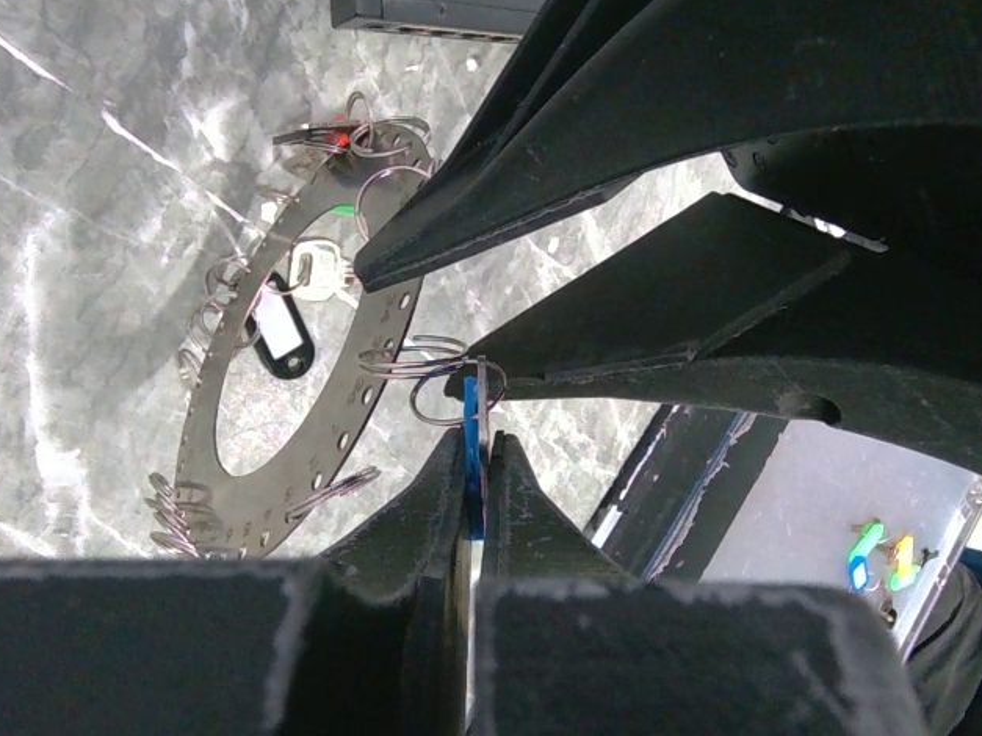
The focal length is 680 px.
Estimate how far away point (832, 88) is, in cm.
6.4
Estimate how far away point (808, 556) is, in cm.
57.0
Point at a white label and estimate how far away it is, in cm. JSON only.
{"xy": [279, 332], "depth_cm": 27.6}
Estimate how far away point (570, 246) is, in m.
0.353
